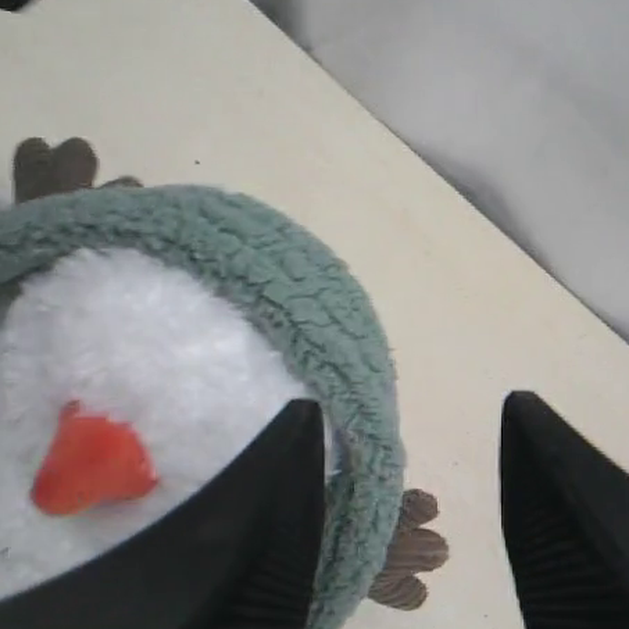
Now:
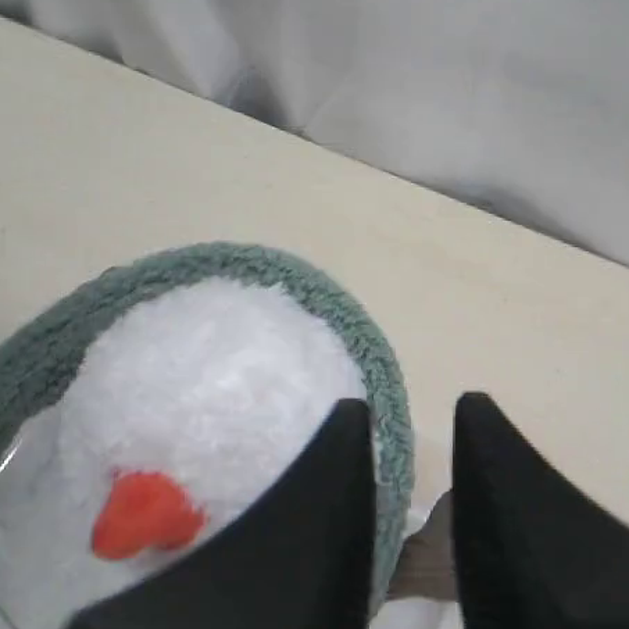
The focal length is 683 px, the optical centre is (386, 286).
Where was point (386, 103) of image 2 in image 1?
[413, 58]
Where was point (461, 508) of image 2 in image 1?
on the gripper
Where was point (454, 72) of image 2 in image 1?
[498, 56]
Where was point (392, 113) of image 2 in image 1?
[414, 69]
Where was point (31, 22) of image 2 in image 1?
out of view
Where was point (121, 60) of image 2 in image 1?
out of view
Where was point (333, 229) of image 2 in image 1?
[316, 165]
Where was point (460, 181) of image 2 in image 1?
[451, 160]
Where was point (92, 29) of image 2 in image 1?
out of view
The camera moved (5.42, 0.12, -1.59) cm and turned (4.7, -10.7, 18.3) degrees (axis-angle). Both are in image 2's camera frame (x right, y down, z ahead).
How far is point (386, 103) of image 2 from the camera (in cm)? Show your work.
Same point in image 1: (413, 58)
Lens distortion: small
Corrected for the turn = (413, 58) rotated by (-4.7, 10.7, -18.3) degrees = (474, 98)
Disparity in x = 474 - 386 = 88 px
Pixels from centre = 474 - 386 = 88 px
Depth = (focal length * move right - pixels from centre * move ahead) / disparity = (683 * 5.42 - 88 * (-1.59)) / 88 = (3701.86 - (-139.92)) / 88 = 3841.78 / 88 = 43.7 cm
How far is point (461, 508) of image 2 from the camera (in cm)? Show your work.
Same point in image 1: it moves with the camera, so can't triangulate
Depth by eye: about 10.2 cm
